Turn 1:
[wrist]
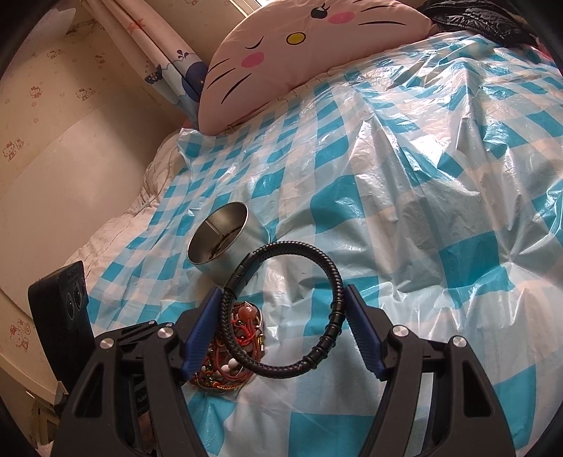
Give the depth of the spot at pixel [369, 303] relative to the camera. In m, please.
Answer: 0.144
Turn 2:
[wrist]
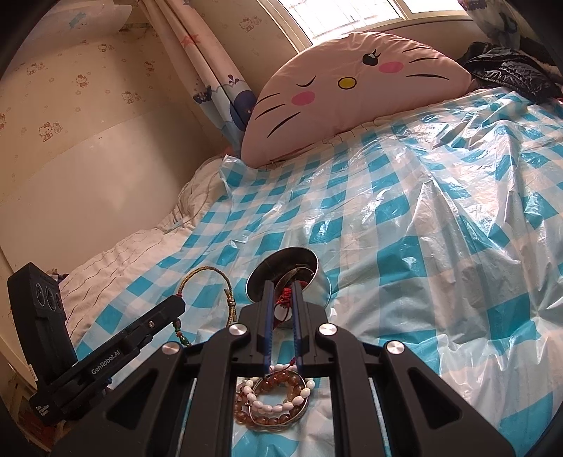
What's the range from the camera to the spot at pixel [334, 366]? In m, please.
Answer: 0.061
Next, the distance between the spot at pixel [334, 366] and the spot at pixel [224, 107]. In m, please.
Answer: 1.094
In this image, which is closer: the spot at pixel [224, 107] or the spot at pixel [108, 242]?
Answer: spot at pixel [108, 242]
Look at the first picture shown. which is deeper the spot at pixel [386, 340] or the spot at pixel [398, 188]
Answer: spot at pixel [398, 188]
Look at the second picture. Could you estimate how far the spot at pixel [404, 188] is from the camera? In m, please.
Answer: 0.308
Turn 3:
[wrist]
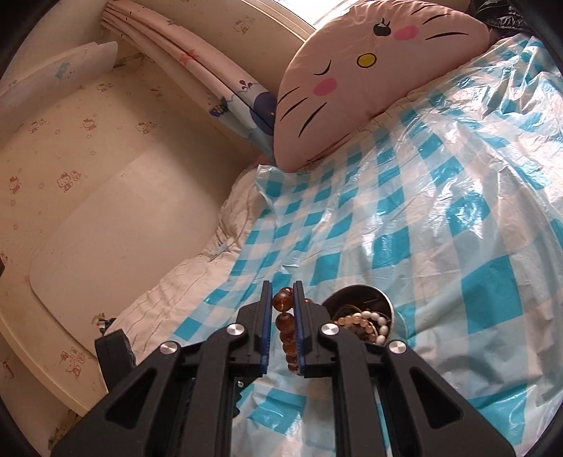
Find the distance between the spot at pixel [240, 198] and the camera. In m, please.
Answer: 0.864
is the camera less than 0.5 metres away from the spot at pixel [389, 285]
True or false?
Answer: True
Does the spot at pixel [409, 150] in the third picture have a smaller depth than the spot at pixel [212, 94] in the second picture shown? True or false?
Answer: True
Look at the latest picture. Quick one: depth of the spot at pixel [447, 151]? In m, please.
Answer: 0.270
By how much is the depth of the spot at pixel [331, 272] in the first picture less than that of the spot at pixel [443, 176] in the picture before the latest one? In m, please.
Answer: 0.156
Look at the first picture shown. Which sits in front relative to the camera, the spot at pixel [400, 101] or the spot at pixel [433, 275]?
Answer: spot at pixel [433, 275]
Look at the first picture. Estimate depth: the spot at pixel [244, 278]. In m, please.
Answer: 0.124
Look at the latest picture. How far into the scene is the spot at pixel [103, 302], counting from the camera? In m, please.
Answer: 0.559
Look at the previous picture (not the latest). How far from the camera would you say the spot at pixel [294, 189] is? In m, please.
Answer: 0.628
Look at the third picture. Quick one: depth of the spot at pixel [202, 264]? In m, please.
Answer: 0.679
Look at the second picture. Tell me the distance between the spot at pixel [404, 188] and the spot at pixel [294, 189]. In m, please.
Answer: 0.365
